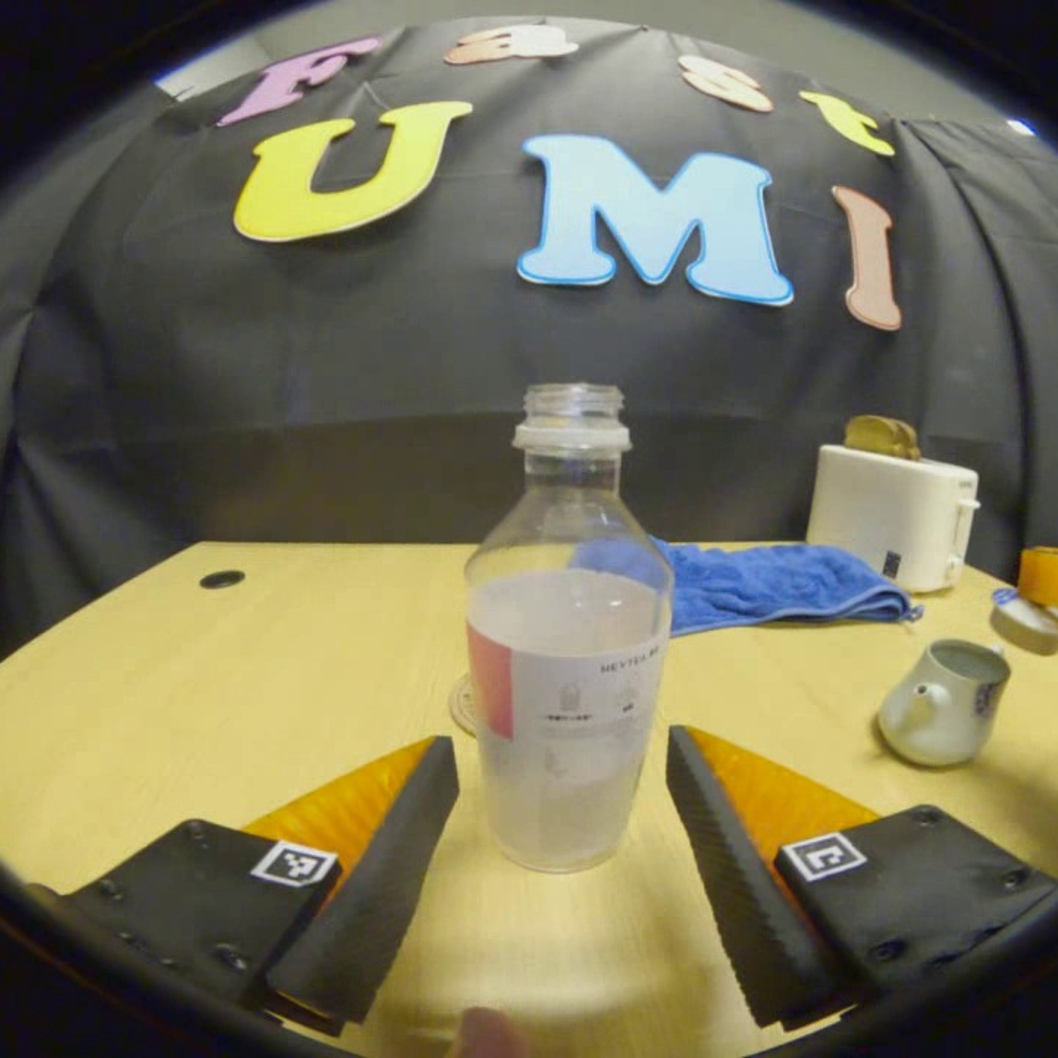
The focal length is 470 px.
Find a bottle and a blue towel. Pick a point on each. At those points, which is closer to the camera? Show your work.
Bottle: at (569, 570), depth: about 11.4 cm
Blue towel: at (798, 582), depth: about 43.2 cm
Comparison: 11.4 < 43.2
Closer to the camera: bottle
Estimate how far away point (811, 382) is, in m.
0.579
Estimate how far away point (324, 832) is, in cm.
7.8
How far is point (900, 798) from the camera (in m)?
0.165
